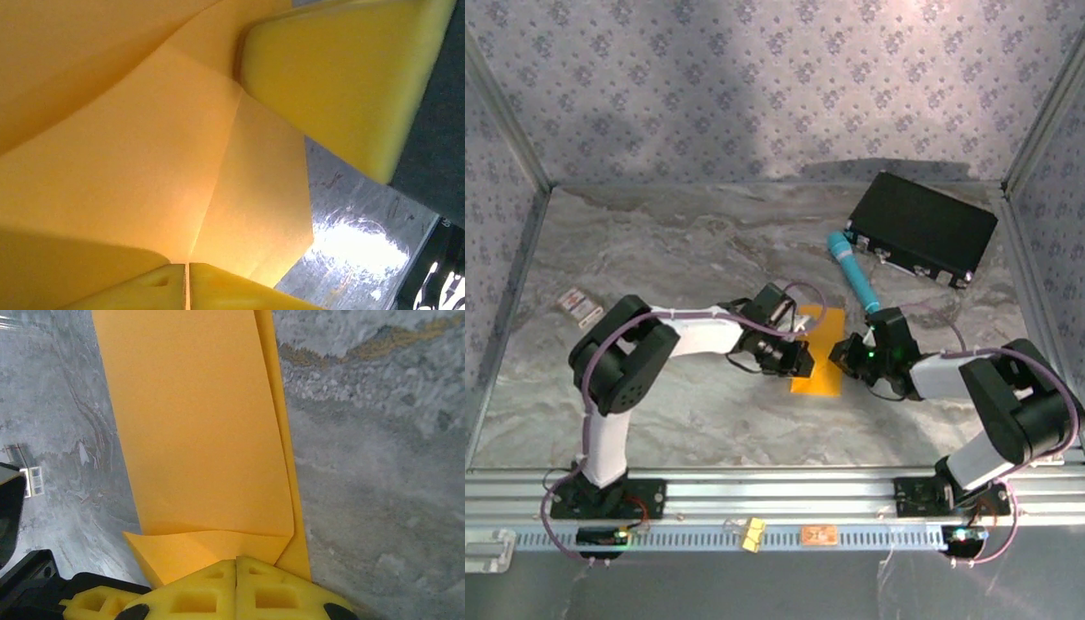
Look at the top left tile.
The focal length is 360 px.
the sheet at (111, 156) in-plane fingertip correction (metres): left 0.015, up 0.039
